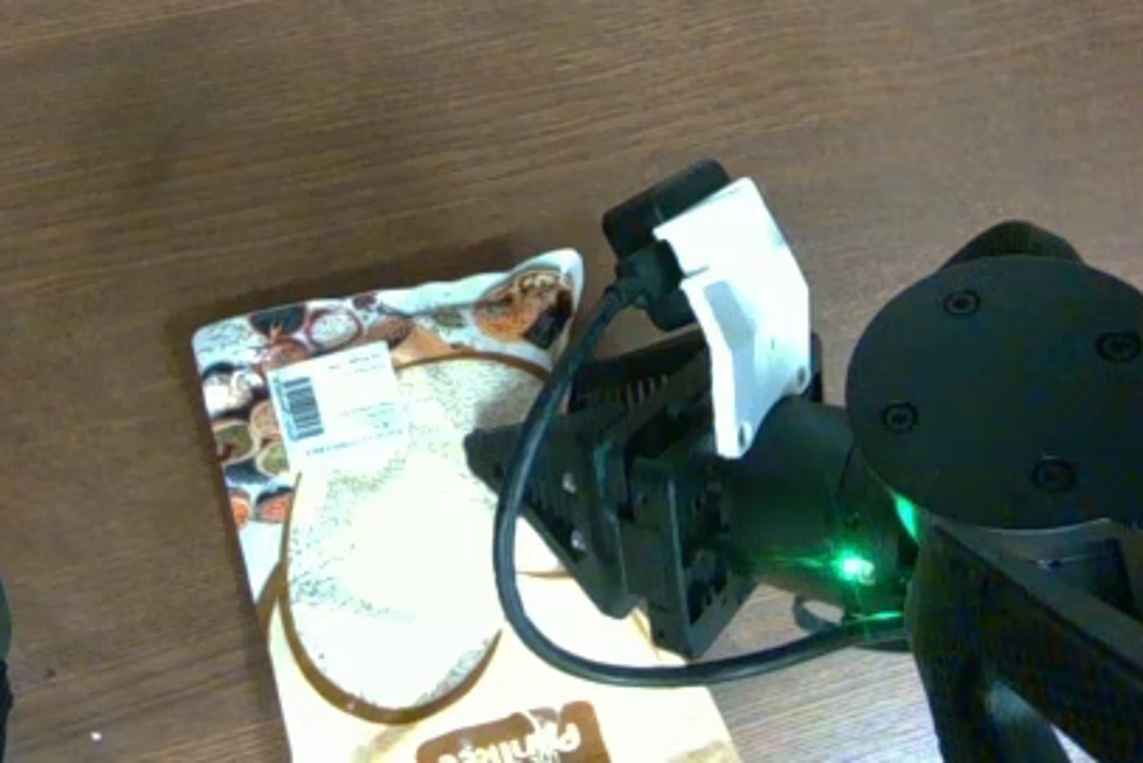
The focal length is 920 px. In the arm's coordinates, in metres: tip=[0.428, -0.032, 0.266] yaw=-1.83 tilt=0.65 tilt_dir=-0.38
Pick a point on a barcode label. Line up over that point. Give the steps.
Barcode label: pixel (333, 392)
Spot straight below the gripper: (399, 475)
Gap right in the picture ≈ -0.027 m
Gap up in the picture ≈ 0.031 m
Picture right, in the arm's axes = (cos(yaw), sin(yaw)) = (cos(-1.83), sin(-1.83)) = (-0.256, -0.967)
Picture up, in the arm's axes = (-sin(yaw), cos(yaw)) = (0.967, -0.256)
Move = gap right × picture right + gap up × picture up = -0.027 × (-0.256, -0.967) + 0.031 × (0.967, -0.256) = (0.037, 0.018) m
Goal = tip + move = (0.428, -0.032) + (0.037, 0.018) = (0.465, -0.014) m
Distance to move = √(0.037² + 0.018²) = 0.041 m
Lined up to begin with (within 0.02 m)? 0.041 ≥ 0.02, so no
